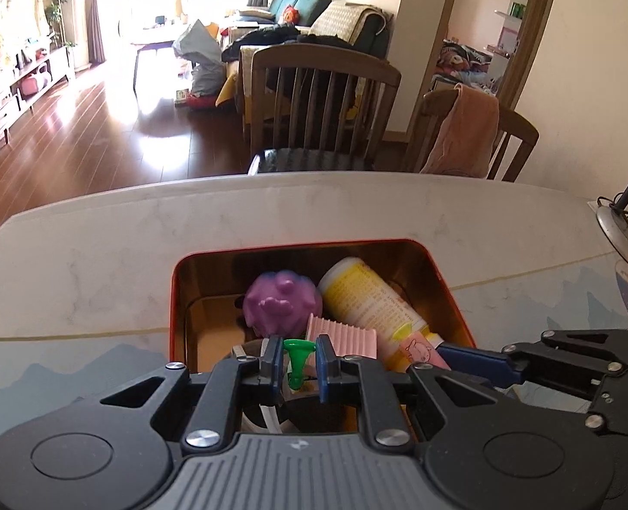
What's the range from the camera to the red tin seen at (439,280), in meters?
0.213 m.
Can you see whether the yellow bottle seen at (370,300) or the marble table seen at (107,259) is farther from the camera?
The marble table.
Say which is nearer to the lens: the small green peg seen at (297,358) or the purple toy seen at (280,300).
The small green peg.
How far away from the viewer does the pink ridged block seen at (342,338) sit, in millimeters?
184 mm.
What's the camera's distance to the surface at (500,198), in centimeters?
42.6 cm.
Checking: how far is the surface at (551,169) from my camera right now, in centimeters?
79.4 cm.
